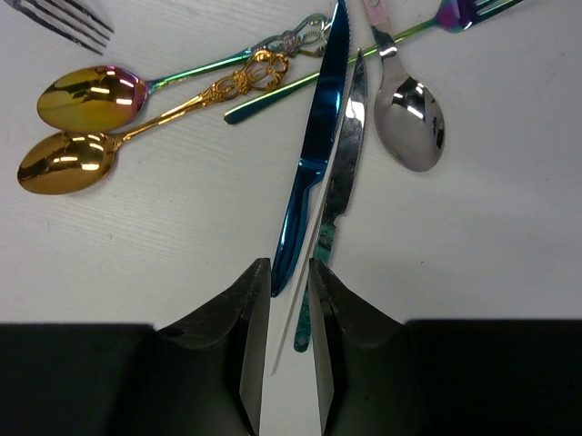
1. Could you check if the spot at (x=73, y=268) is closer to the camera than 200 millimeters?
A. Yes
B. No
B. No
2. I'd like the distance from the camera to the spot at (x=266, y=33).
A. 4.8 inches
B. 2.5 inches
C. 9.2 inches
C. 9.2 inches
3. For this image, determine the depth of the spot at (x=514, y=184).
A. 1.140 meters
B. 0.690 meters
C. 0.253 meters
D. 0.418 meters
C. 0.253 meters
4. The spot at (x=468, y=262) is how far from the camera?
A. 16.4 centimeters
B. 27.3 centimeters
B. 27.3 centimeters
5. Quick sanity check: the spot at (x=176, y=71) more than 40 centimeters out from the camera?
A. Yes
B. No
B. No
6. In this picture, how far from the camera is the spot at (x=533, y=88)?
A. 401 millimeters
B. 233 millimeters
B. 233 millimeters
